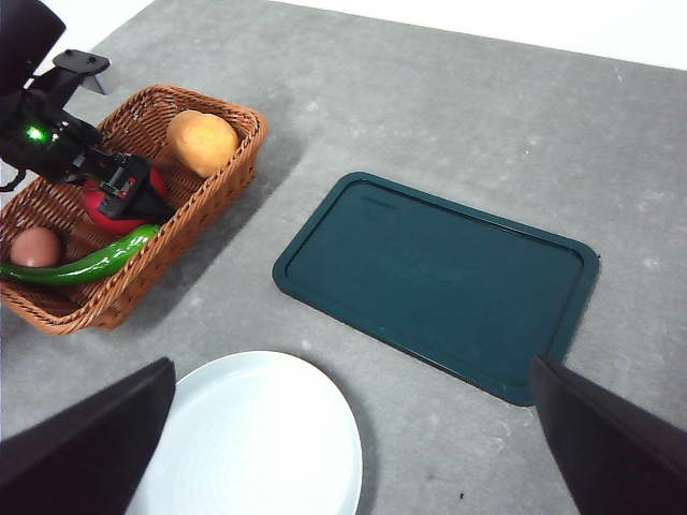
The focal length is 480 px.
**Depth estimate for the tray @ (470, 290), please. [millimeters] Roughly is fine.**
roughly 431 millimetres

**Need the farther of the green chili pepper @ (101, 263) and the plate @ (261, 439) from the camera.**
the green chili pepper

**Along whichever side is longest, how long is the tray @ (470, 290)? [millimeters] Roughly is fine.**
roughly 269 millimetres

